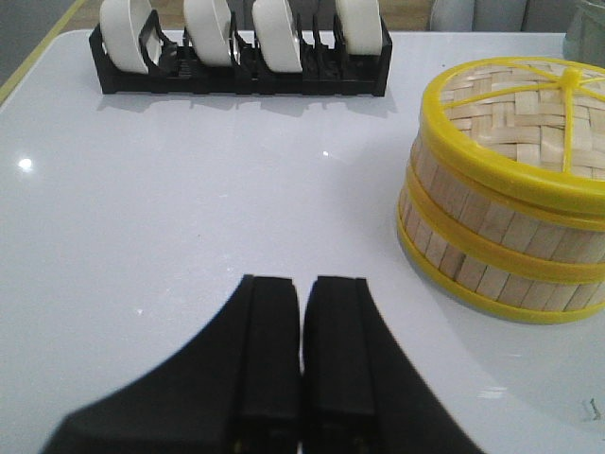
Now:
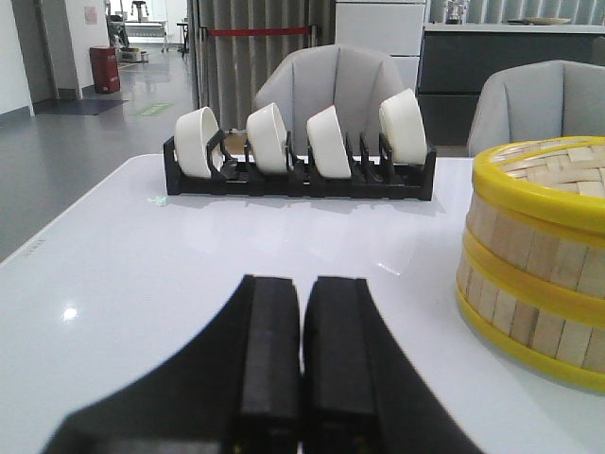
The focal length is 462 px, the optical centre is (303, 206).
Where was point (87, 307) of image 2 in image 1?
[36, 249]
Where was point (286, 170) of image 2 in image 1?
[232, 63]
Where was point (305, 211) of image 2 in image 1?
[255, 113]
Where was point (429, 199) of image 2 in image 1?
[383, 94]
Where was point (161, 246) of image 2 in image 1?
[103, 166]
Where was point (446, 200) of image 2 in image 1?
[399, 96]
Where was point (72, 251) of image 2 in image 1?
[8, 175]
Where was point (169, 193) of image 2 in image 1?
[104, 92]
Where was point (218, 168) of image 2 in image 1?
[156, 60]
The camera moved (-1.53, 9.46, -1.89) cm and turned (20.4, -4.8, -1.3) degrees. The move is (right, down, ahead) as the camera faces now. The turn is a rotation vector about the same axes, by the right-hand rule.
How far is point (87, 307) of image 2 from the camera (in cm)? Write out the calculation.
Same point in image 1: (36, 249)
Lens distortion: small
Without the rotation = (36, 249) rotated by (-20.4, 4.8, 1.3) degrees = (60, 416)
Parallax in y = 416 - 307 = 109 px
Pixels from centre = 416 - 206 = 210 px
Depth = (focal length * move down - pixels from centre * move ahead) / parallax = (462 * 9.46 - 210 * (-1.89)) / 109 = (4370.52 - (-396.9)) / 109 = 4767.42 / 109 = 43.7 cm
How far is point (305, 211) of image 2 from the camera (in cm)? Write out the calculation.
Same point in image 1: (255, 113)
Lens distortion: small
Without the rotation = (255, 113) rotated by (-20.4, 4.8, 1.3) degrees = (295, 279)
Parallax in y = 279 - 211 = 68 px
Pixels from centre = 279 - 206 = 73 px
Depth = (focal length * move down - pixels from centre * move ahead) / parallax = (462 * 9.46 - 73 * (-1.89)) / 68 = (4370.52 - (-137.97)) / 68 = 4508.49 / 68 = 66.3 cm
